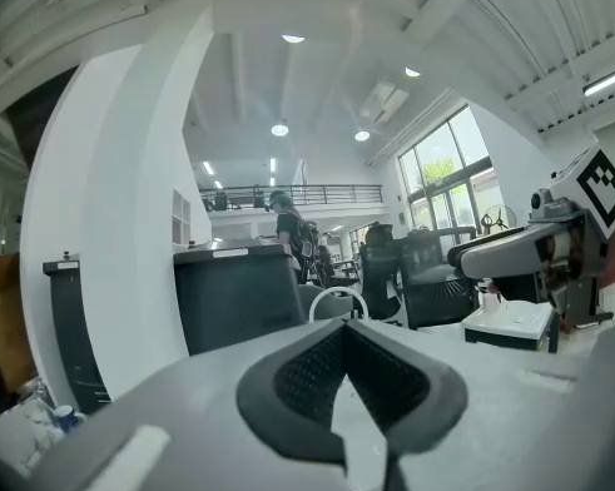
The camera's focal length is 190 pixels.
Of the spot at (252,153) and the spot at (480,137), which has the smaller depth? the spot at (480,137)
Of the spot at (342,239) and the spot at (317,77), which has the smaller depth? the spot at (317,77)
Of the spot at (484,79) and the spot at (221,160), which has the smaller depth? the spot at (484,79)
